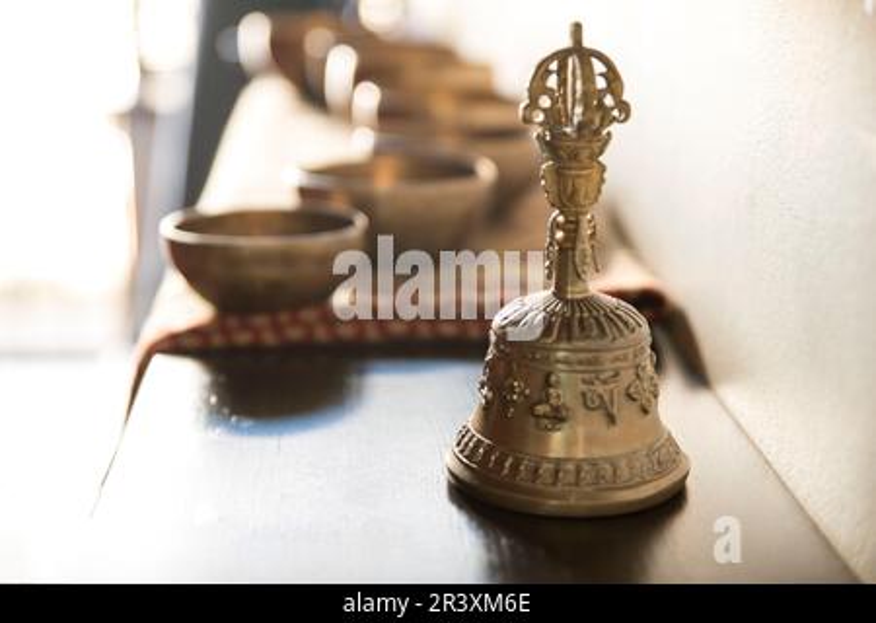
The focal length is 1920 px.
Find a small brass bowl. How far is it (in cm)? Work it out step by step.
Position in the image: (263, 254)
Edge pixels: (170, 257), (365, 248)
Apparent size = √((365 − 170)² + (257 − 248)²) = 195 px
True size ≈ 9.4 cm
Depth = focal length × true size ÷ apparent size = 1920 × 9.4 ÷ 195 = 92.6 cm
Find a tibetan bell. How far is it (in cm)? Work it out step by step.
Position in the image: (569, 339)
Edge pixels: (565, 514), (577, 24)
Apparent size = √((577 − 565)² + (514 − 24)²) = 490 px
True size ≈ 18.3 cm
Depth = focal length × true size ÷ apparent size = 1920 × 18.3 ÷ 490 = 71.7 cm
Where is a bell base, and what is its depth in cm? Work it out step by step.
Position in the image: (567, 495)
Edge pixels: (450, 479), (678, 491)
Apparent size = √((678 − 450)² + (491 − 479)²) = 228 px
True size ≈ 8.5 cm
Depth = focal length × true size ÷ apparent size = 1920 × 8.5 ÷ 228 = 71.6 cm
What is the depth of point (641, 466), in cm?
72.0
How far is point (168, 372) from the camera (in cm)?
87.2
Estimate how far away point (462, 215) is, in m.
1.06
